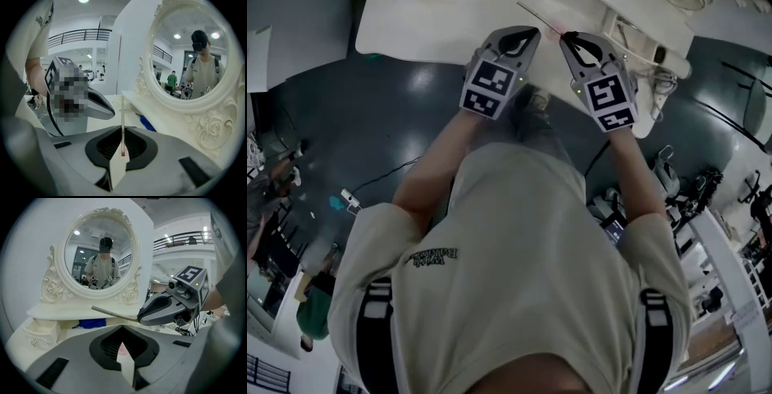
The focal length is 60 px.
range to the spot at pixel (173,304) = 10.0 centimeters
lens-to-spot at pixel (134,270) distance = 40.2 centimeters
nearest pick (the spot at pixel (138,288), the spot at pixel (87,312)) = The spot at pixel (87,312)
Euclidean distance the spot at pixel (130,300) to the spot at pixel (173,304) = 36.0 centimeters
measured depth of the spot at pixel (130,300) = 45.6 centimeters
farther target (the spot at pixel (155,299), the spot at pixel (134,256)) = The spot at pixel (134,256)
